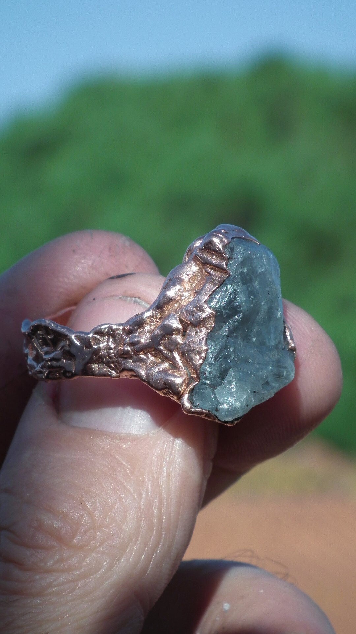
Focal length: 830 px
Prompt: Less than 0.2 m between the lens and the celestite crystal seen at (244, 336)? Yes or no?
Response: Yes

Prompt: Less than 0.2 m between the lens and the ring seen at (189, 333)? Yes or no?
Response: Yes

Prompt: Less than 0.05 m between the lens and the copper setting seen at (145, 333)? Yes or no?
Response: No

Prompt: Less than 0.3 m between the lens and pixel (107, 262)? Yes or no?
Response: Yes

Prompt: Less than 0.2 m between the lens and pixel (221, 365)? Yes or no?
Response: Yes

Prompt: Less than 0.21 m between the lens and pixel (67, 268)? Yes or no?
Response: Yes

